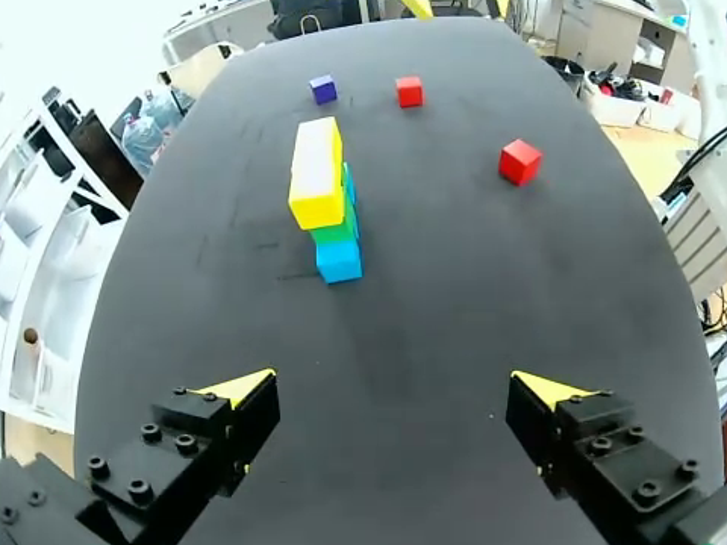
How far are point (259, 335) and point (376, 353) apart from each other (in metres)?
0.100

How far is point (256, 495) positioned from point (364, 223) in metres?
0.253

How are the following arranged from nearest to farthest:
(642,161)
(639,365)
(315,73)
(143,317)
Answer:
(639,365)
(143,317)
(315,73)
(642,161)

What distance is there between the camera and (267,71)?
1.737 feet

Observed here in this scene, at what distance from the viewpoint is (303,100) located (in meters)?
0.430

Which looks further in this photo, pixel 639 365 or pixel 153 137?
pixel 153 137

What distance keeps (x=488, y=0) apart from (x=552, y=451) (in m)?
0.401

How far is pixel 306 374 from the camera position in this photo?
233 millimetres

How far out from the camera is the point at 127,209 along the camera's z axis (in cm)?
154.0

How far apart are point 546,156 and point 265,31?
322.5cm

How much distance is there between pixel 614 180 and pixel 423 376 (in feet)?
0.976

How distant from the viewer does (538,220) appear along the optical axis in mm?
259

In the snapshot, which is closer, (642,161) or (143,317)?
(143,317)

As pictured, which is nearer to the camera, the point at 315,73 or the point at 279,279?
the point at 279,279

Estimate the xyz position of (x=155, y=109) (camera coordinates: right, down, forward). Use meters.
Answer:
(-1.428, -1.056, 1.597)

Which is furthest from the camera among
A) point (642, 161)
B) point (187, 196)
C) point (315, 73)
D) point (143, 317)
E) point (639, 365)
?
point (642, 161)

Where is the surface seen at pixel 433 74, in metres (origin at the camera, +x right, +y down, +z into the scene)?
(0.102, -0.302, 0.412)

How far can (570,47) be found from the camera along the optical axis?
1.307 meters

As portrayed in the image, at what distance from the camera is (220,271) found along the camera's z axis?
29.6 cm

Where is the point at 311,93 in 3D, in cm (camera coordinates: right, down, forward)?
(-8.7, -27.9, 43.9)

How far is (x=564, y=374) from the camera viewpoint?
192 millimetres

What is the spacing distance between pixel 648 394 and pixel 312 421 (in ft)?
0.872

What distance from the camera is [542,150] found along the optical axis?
30.1 cm
